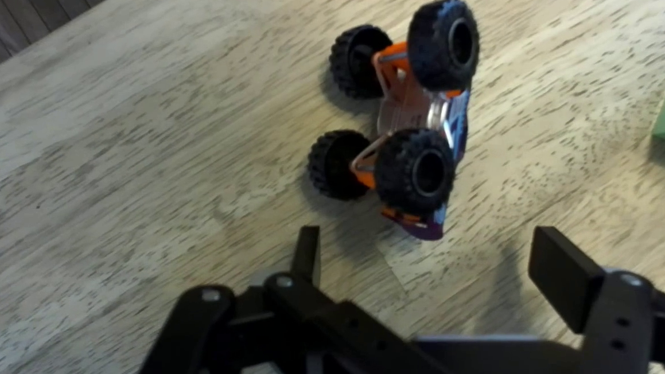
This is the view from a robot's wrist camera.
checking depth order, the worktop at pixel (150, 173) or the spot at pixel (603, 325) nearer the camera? The spot at pixel (603, 325).
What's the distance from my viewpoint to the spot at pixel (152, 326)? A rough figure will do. 7 inches.
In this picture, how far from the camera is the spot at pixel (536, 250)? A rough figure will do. 6 inches.
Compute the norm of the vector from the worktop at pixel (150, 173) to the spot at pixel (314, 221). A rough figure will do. 3 inches.
